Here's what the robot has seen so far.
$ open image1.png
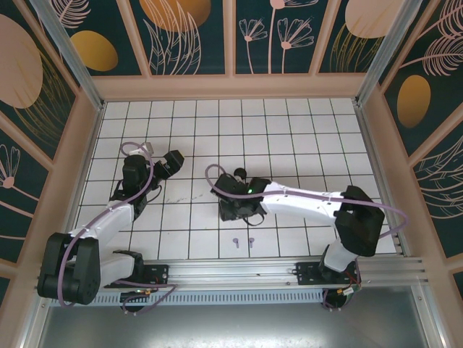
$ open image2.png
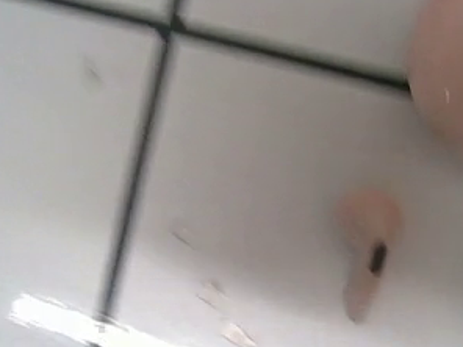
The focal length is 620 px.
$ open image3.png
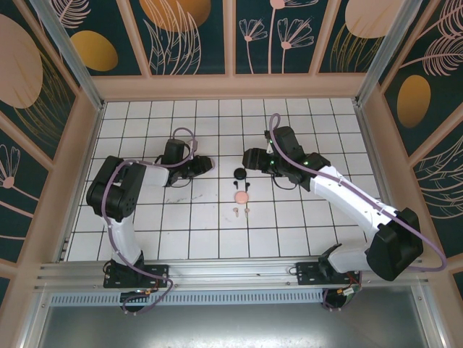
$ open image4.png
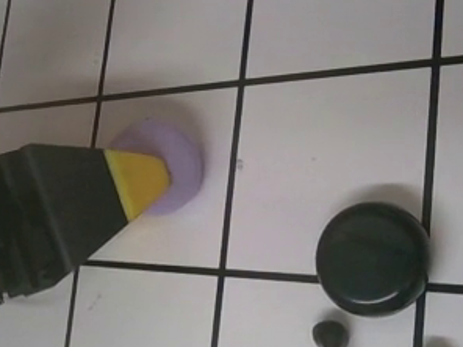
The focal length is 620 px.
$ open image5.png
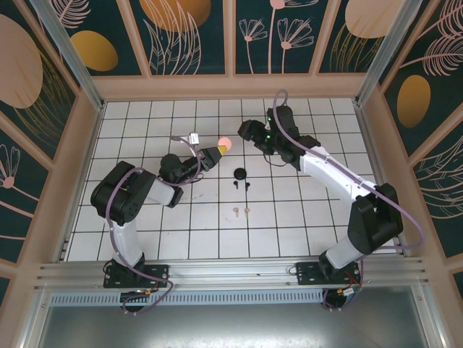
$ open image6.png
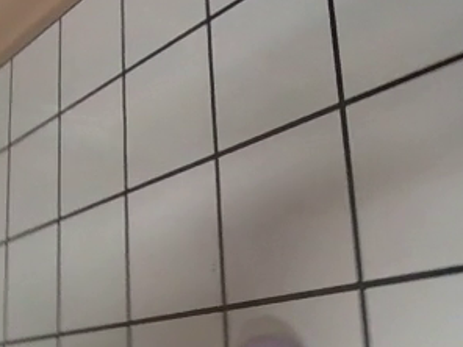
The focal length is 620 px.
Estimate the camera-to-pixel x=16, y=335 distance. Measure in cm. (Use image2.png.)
17.2 cm.
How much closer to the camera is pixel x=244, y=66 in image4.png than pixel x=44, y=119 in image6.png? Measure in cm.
26.0 cm.
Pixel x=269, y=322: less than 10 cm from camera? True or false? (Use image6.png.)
False.
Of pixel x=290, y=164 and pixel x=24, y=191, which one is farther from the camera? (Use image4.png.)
Pixel x=290, y=164.
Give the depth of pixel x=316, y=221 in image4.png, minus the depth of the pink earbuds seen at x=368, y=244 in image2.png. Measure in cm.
13.8 cm.
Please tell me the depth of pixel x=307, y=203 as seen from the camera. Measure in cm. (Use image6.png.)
34.8 cm.
